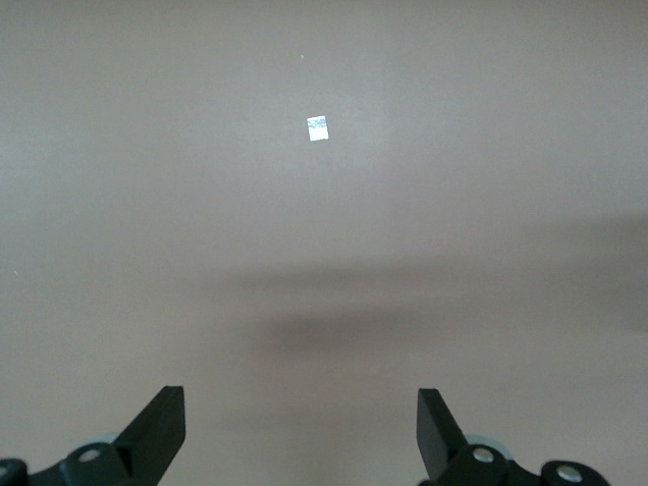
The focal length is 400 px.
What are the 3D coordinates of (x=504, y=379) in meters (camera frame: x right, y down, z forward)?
(0.261, 0.197, 0.563)

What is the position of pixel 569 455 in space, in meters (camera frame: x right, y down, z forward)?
(0.363, 0.316, 0.575)

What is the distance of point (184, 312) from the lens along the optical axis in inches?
22.31

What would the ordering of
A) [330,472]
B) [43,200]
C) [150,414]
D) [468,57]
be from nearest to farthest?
1. [150,414]
2. [468,57]
3. [43,200]
4. [330,472]

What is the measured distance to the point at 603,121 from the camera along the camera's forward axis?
51.4 cm

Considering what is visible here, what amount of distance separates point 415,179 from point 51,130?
1.635 ft

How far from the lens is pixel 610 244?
0.535 meters

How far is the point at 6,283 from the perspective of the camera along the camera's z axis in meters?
0.569

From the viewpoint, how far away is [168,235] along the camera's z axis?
553 millimetres

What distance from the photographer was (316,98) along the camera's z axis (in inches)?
20.50

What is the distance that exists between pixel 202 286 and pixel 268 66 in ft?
1.025

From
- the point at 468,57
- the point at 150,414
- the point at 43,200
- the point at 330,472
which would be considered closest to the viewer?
the point at 150,414

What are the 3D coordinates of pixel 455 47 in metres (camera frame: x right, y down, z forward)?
(0.170, -0.252, 0.507)

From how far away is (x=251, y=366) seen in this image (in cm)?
57.4

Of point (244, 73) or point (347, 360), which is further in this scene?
point (347, 360)

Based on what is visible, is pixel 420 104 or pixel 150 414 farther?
pixel 420 104

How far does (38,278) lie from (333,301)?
1.401 feet

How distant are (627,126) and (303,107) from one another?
428 millimetres

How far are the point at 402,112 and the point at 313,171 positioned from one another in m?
0.141

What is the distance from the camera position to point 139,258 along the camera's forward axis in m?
0.558

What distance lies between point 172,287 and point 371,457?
0.387 m

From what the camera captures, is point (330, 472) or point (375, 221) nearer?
point (375, 221)

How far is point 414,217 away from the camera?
0.539m
